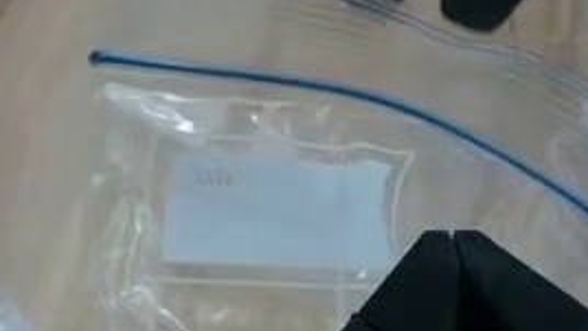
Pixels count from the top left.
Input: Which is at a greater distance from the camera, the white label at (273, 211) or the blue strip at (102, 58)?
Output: The blue strip.
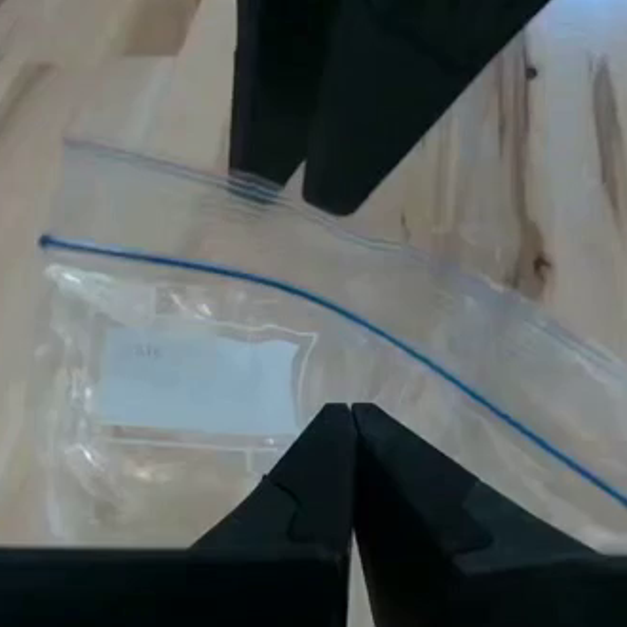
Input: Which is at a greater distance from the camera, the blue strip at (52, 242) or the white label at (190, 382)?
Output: The blue strip.
